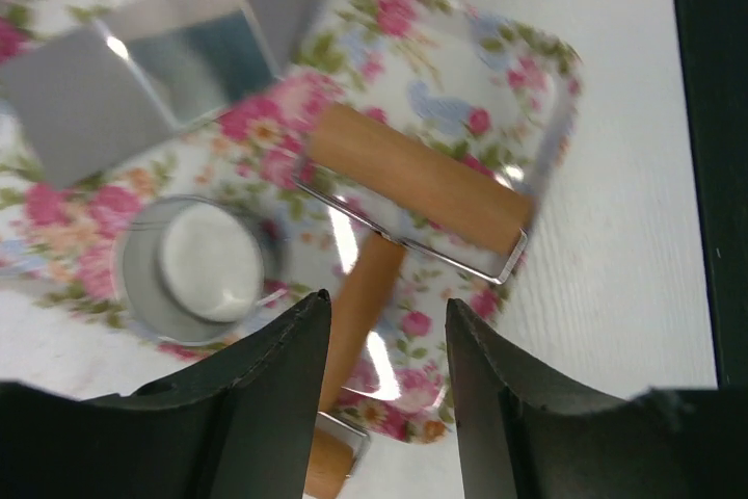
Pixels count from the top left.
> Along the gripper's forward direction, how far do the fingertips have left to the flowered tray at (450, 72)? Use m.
0.137 meters
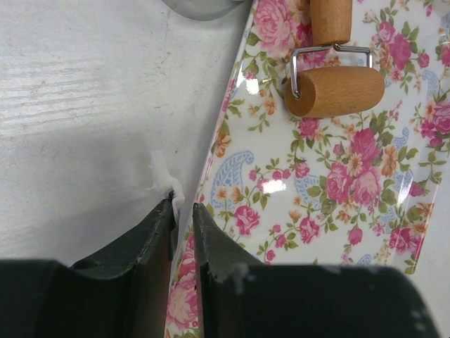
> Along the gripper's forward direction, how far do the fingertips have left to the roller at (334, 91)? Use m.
0.064 meters
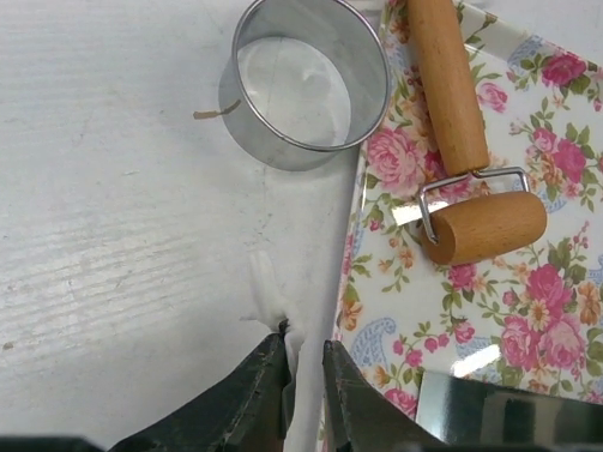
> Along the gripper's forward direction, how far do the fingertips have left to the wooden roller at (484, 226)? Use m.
0.094 meters
